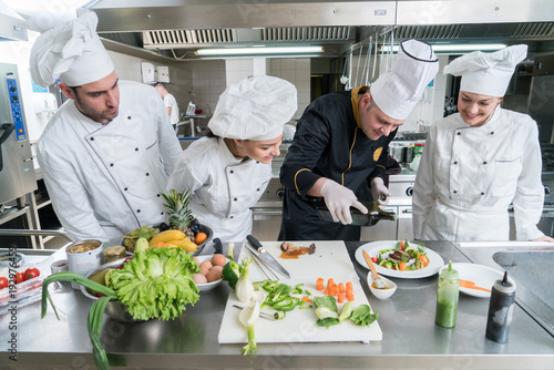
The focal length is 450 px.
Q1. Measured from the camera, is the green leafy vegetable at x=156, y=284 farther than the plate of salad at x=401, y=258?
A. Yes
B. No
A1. B

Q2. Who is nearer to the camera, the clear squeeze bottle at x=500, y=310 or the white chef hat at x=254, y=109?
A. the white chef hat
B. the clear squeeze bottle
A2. B

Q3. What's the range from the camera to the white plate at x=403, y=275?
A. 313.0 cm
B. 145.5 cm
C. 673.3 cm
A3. B

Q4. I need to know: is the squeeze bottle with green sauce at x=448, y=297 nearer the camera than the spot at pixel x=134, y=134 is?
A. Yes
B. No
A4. A

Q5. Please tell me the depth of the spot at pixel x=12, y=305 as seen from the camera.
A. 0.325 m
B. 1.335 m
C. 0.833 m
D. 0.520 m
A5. B

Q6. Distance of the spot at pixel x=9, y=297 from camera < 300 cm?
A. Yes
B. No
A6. A

